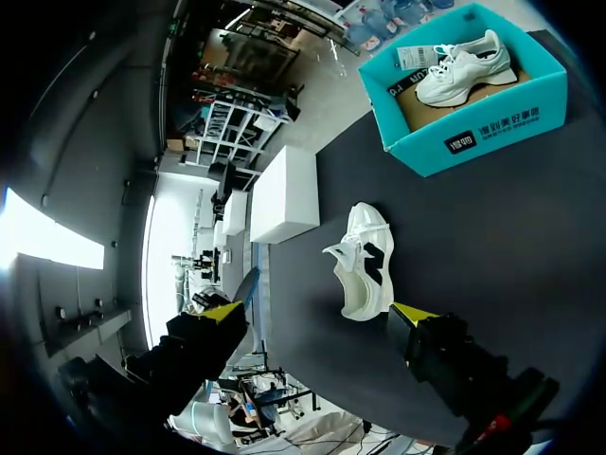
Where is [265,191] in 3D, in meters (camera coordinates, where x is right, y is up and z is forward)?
(-0.219, 0.180, 0.810)

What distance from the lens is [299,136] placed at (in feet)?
8.739

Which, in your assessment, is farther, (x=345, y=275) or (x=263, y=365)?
(x=263, y=365)

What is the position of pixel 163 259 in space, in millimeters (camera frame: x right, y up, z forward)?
(-3444, -576, 3448)

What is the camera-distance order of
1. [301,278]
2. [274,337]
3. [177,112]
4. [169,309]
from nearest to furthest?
[301,278]
[274,337]
[177,112]
[169,309]

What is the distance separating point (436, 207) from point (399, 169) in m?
0.145

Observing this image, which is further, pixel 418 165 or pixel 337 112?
pixel 337 112

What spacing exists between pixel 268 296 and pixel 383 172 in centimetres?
88.0

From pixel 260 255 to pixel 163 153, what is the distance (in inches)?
191.88

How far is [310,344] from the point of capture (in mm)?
683

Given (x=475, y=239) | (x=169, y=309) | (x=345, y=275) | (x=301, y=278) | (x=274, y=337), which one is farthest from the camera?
(x=169, y=309)

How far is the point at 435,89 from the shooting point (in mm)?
296

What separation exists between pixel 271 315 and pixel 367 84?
1.086 metres

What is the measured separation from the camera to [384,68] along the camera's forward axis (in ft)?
1.184

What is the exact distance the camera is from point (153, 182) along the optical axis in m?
3.515

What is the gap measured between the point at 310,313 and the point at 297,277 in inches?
6.34

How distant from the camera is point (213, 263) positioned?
3.437 meters

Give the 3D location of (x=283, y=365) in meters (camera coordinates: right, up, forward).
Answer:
(-0.173, -0.674, 0.847)

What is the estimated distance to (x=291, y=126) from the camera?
2.973m

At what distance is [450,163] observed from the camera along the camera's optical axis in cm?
32.3

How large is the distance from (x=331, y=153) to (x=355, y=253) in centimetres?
43.1

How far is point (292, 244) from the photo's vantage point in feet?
2.844

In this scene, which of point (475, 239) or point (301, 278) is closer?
point (475, 239)
